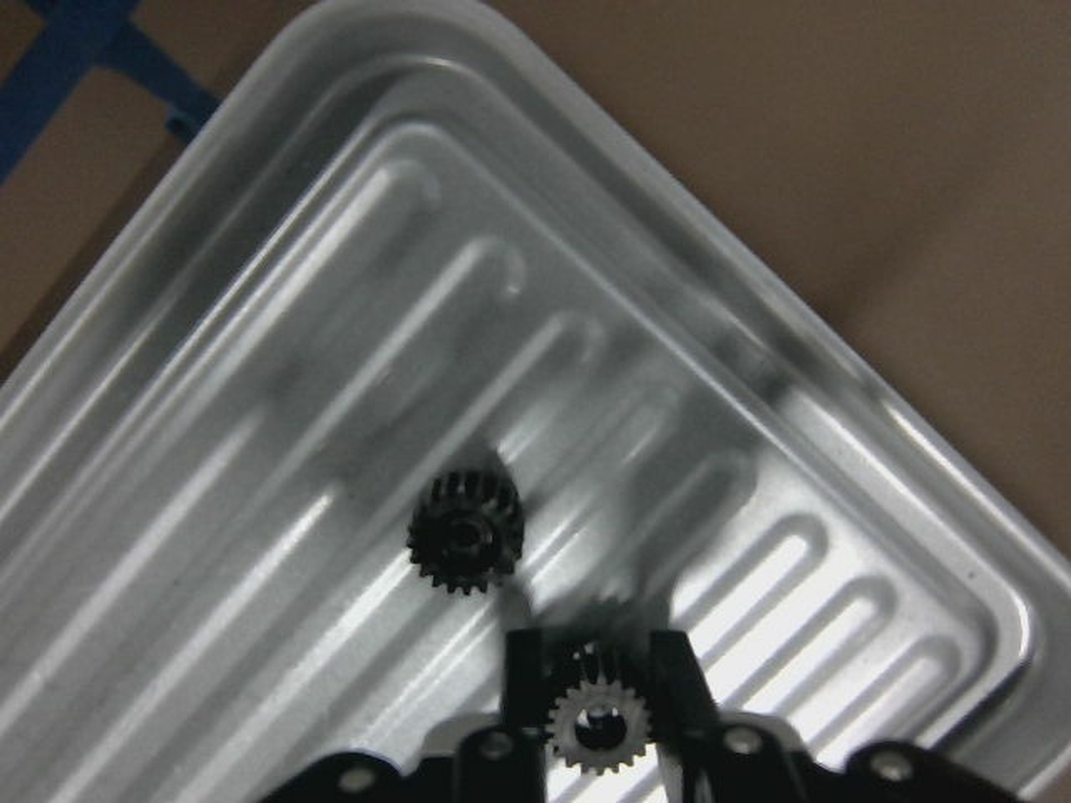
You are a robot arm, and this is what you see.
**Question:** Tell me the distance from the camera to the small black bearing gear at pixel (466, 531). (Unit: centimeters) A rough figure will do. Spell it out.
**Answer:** fourteen centimetres

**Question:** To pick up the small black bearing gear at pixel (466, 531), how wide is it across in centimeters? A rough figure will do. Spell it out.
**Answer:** two centimetres

